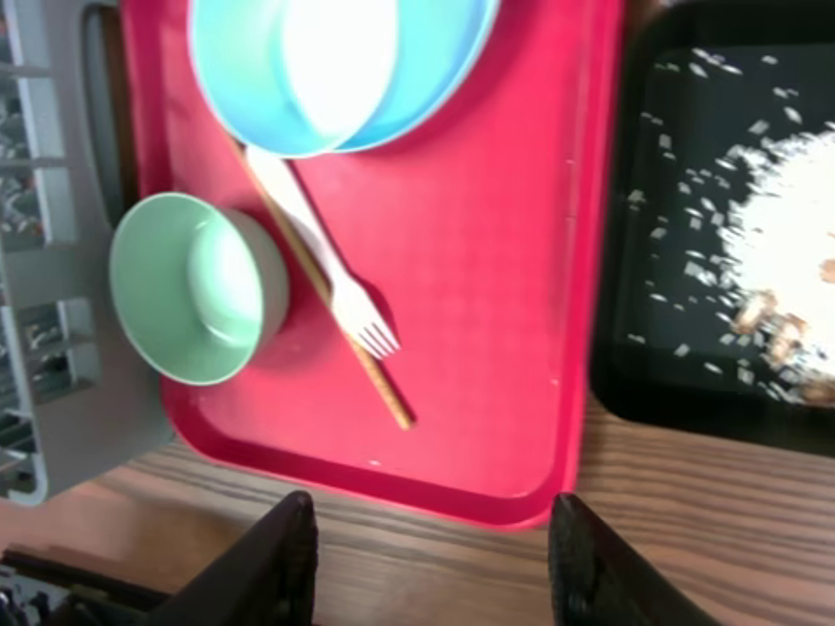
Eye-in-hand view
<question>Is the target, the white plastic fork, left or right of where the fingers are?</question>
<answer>left</answer>
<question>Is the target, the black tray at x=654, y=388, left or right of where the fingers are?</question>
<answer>right</answer>
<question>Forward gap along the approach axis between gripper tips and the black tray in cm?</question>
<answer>18.4 centimetres</answer>
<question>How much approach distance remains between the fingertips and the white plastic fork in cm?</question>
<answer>24.3 centimetres</answer>
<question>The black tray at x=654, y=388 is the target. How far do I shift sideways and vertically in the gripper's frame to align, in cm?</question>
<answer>11.8 centimetres right; 9.0 centimetres down</answer>
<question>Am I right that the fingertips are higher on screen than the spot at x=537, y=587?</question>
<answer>yes</answer>
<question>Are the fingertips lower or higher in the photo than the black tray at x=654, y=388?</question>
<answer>lower</answer>
